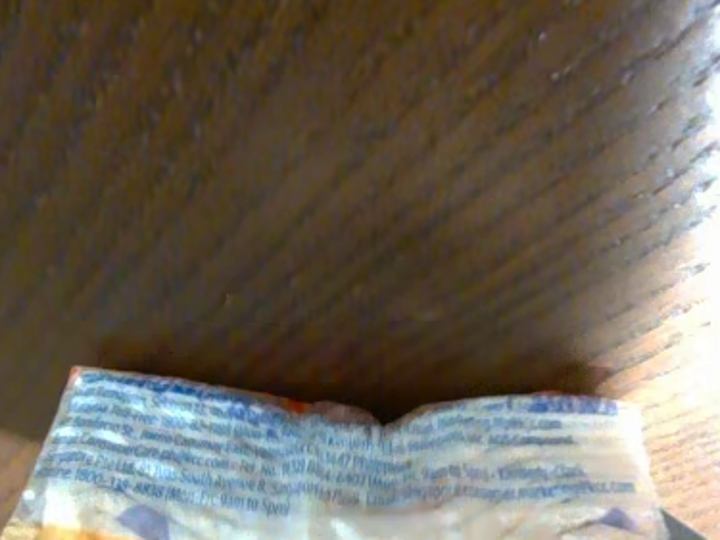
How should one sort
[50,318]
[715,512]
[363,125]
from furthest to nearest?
1. [715,512]
2. [50,318]
3. [363,125]

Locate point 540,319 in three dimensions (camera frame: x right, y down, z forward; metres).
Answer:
(0.020, 0.006, 0.071)

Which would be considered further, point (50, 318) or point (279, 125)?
point (50, 318)

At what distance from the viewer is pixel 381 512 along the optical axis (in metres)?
0.07

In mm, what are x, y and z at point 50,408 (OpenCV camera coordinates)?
(-46, 21, 90)

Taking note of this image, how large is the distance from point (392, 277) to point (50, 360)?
4.9 cm

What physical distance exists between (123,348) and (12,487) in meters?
0.06

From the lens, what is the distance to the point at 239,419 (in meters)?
0.07

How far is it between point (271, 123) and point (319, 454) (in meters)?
0.04

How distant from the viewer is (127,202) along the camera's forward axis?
0.201 ft

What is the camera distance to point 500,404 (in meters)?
0.07

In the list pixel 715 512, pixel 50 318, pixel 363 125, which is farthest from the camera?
pixel 715 512

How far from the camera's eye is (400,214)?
61 millimetres

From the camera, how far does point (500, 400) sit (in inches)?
2.96

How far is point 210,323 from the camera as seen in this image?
74 mm

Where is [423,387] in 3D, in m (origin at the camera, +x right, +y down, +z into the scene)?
(0.008, 0.015, 0.081)

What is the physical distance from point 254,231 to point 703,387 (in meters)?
0.06

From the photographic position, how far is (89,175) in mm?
59

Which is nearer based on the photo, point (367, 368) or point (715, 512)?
point (367, 368)

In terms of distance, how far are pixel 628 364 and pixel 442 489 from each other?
2.8 centimetres

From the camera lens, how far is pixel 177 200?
0.06 m

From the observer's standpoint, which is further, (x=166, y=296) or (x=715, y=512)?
(x=715, y=512)

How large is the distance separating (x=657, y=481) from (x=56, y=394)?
91mm
